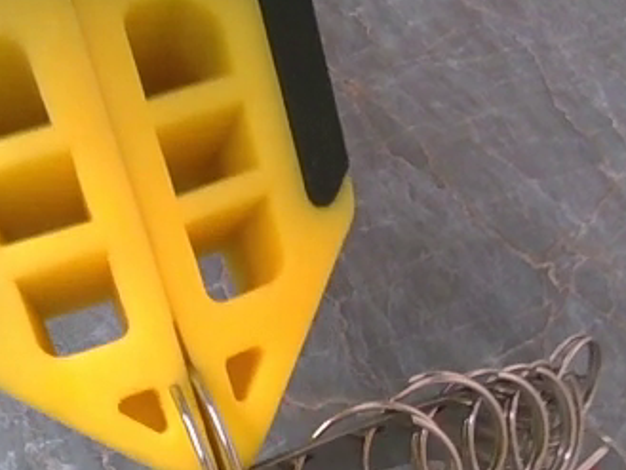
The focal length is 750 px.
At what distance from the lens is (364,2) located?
40.3 cm

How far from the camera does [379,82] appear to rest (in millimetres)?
367

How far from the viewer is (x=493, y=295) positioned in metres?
0.30

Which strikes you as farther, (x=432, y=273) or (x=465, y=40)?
(x=465, y=40)

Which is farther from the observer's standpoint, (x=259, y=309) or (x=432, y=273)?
(x=432, y=273)

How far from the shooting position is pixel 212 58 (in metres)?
0.09

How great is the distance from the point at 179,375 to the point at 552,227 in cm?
26.6

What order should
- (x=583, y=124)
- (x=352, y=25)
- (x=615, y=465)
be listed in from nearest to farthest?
(x=615, y=465) < (x=583, y=124) < (x=352, y=25)

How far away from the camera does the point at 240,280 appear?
0.346 feet

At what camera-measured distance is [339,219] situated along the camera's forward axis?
0.303ft

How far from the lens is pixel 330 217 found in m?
0.09

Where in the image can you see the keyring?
(470, 442)

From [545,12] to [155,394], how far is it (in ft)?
1.26

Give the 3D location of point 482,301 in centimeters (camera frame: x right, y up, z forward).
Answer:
(6.6, -2.6, 29.6)

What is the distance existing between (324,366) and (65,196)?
19.6 cm

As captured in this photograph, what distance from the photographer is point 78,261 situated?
0.263 feet

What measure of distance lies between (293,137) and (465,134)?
27.5 centimetres

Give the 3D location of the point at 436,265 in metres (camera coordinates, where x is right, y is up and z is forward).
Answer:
(0.049, -0.013, 0.304)
